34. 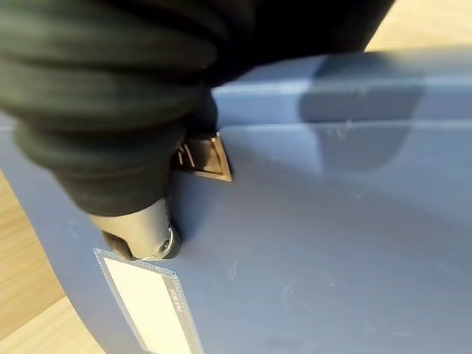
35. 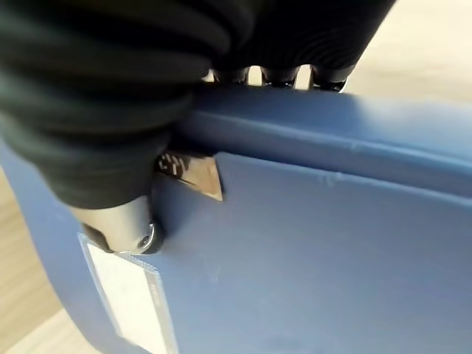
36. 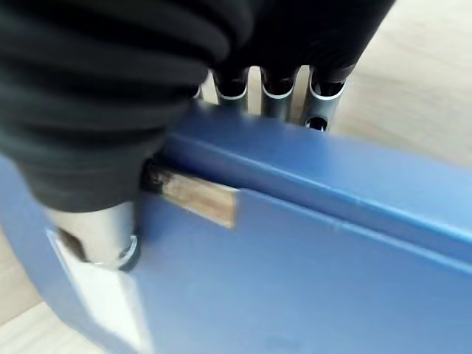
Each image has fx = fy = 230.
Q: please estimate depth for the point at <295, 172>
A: About 68 millimeters.
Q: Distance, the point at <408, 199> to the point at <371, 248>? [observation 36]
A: About 17 millimeters.
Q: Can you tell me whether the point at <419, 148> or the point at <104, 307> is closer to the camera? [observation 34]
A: The point at <419, 148>.
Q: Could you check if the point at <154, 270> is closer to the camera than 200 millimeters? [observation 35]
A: Yes.
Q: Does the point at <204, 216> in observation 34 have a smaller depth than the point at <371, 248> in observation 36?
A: No.
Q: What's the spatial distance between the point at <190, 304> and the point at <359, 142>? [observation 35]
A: About 103 millimeters.
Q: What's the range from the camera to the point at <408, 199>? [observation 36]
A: About 64 millimeters.
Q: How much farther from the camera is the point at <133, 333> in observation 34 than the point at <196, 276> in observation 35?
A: 69 millimeters.
